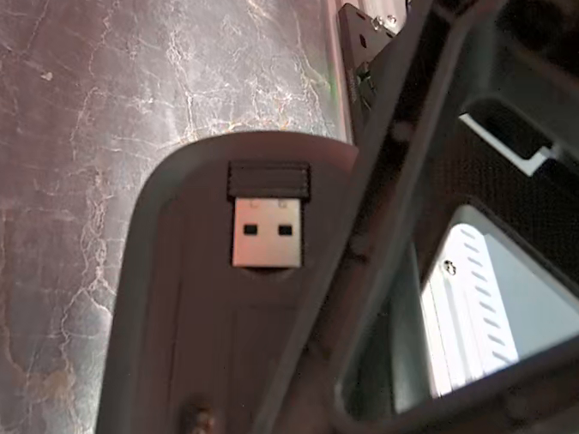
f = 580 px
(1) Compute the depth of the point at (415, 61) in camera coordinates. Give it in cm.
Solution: Roughly 9.3 cm from the viewpoint.
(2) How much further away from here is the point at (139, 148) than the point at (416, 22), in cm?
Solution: by 18.6 cm
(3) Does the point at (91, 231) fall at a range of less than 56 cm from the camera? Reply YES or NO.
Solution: YES
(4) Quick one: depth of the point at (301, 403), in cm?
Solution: Estimated at 8.6 cm.
